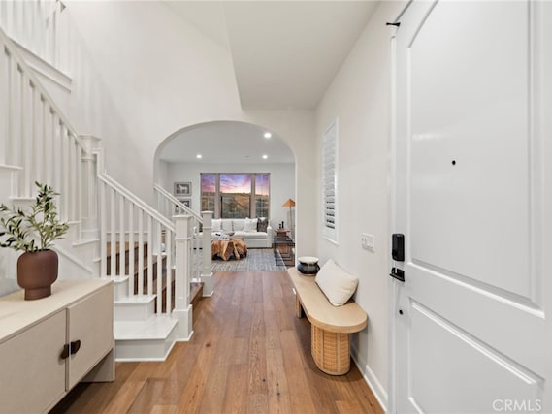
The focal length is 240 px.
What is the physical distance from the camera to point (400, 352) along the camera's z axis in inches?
54.6

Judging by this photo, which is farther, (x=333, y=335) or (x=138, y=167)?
(x=138, y=167)

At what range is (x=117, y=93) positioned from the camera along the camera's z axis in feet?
10.3

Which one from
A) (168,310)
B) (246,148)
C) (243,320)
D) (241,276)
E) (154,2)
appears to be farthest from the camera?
(246,148)

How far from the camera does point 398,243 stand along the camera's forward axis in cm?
136

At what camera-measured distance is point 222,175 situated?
8.61 m

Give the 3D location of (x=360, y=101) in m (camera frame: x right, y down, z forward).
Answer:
(0.63, -0.80, 1.87)

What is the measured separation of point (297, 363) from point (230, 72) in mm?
3418

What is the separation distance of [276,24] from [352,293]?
2.08 meters

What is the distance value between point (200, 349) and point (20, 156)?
2.00 metres

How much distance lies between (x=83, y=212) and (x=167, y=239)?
795mm

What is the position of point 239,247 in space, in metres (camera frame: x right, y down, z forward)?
(-0.97, 1.05, 6.24)

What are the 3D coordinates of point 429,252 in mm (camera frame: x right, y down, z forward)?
(700, 210, 1158)

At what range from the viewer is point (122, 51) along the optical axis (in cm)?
319

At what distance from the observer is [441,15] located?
1061 millimetres

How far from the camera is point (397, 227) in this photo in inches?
55.2

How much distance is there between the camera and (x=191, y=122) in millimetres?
3211

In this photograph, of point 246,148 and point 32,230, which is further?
point 246,148

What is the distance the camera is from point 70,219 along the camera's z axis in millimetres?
1962

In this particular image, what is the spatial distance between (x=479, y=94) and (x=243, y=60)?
1.89 m

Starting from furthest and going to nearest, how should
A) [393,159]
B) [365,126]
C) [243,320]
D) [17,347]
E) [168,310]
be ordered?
1. [243,320]
2. [168,310]
3. [365,126]
4. [393,159]
5. [17,347]

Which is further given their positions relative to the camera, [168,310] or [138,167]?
[138,167]

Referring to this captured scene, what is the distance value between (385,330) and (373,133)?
127 centimetres
